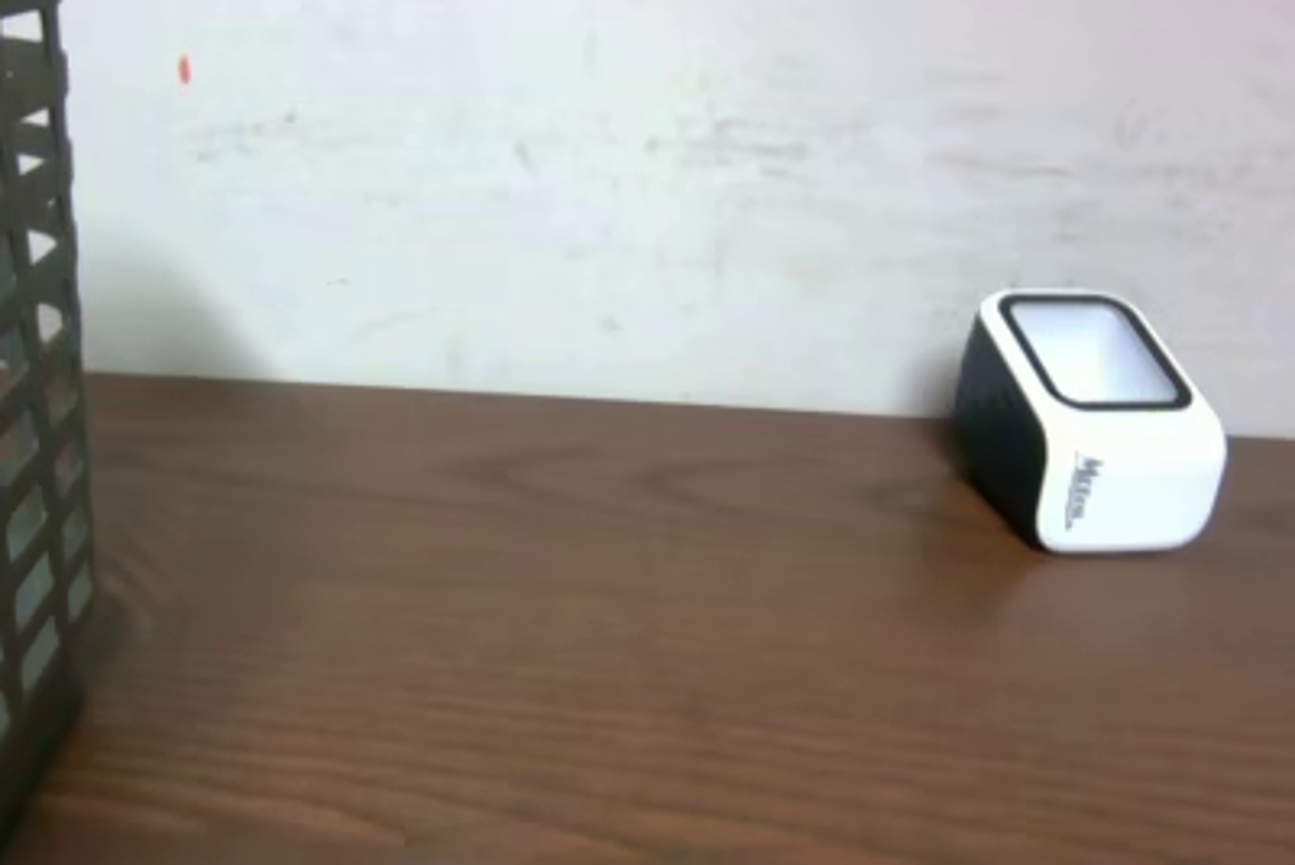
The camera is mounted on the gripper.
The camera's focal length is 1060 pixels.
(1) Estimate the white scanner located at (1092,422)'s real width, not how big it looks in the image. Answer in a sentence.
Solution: The physical width of the white scanner located at (1092,422) comes out to 121 mm.
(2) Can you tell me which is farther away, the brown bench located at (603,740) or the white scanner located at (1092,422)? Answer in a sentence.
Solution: As for the brown bench located at (603,740) and the white scanner located at (1092,422), the farther away is the white scanner.
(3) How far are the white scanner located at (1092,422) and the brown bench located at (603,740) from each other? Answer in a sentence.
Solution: The actual distance between the white scanner located at (1092,422) and the brown bench located at (603,740) is close to 269 mm.
